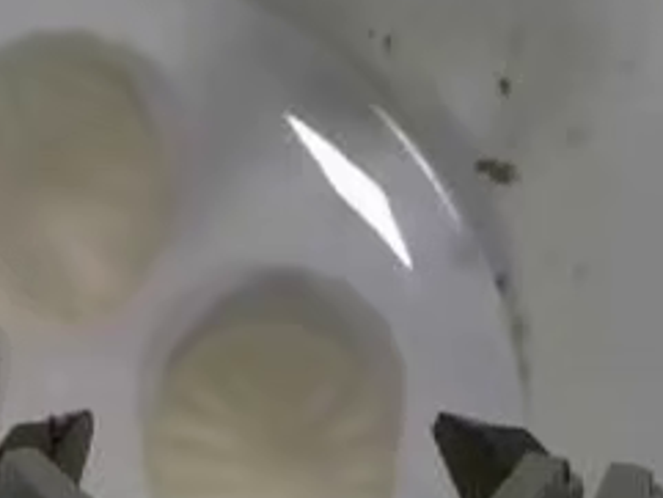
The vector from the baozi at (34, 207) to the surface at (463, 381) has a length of fifteen centimetres.
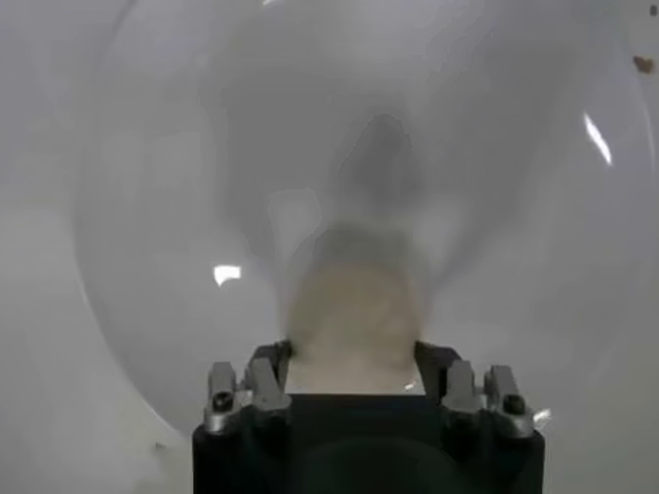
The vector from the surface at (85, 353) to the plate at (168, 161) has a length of twelve centimetres.
